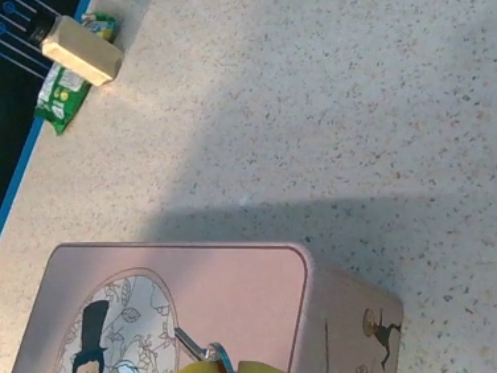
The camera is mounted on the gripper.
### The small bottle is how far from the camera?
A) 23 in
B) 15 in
A

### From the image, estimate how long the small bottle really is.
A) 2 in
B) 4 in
B

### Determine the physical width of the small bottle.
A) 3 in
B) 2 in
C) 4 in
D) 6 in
B

